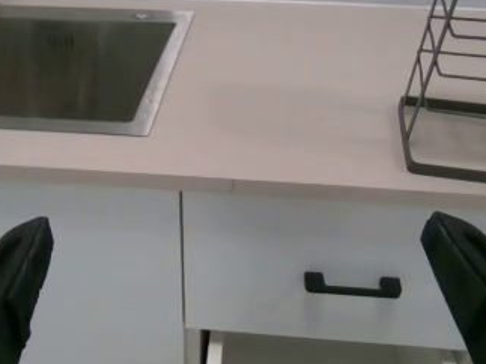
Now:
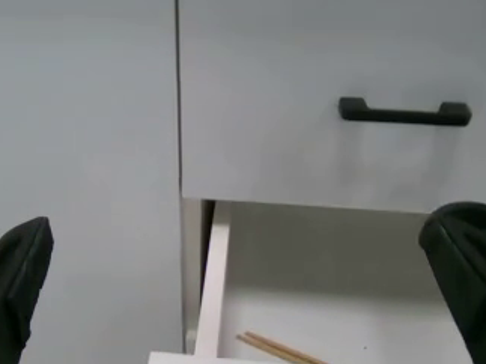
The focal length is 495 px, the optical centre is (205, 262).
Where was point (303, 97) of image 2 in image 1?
[277, 272]
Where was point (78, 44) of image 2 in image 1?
[108, 236]
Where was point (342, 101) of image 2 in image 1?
[306, 274]
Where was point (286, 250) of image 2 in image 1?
[271, 339]
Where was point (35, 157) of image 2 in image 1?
[71, 301]
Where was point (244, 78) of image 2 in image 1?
[233, 260]
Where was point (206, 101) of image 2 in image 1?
[204, 272]
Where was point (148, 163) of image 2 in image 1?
[159, 307]
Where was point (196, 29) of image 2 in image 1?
[197, 231]
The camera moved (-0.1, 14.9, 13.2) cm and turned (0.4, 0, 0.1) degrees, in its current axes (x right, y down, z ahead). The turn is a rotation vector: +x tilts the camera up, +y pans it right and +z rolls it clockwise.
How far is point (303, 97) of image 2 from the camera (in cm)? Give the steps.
Match in image 1: (277, 272)
Lens distortion: small
Corrected for the turn = (277, 272) rotated by (-0.4, 0, -0.1) degrees = (277, 275)
Disparity in y = 275 - 97 = 178 px
Pixels from centre = 275 - 262 = 13 px
Depth = (focal length × move down - pixels from centre × move ahead) / disparity = (495 × 14.9 - 13 × 13.2) / 178 = (7375.5 - 171.6) / 178 = 7203.9 / 178 = 40.5 cm
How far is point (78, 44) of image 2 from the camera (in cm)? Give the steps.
Match in image 1: (108, 236)
Lens distortion: small
Corrected for the turn = (108, 236) rotated by (-0.4, 0, -0.1) degrees = (108, 240)
Disparity in y = 240 - 44 = 196 px
Pixels from centre = 240 - 262 = -22 px
Depth = (focal length × move down - pixels from centre × move ahead) / disparity = (495 × 14.9 - (-22) × 13.2) / 196 = (7375.5 - (-290.4)) / 196 = 7665.9 / 196 = 39.1 cm
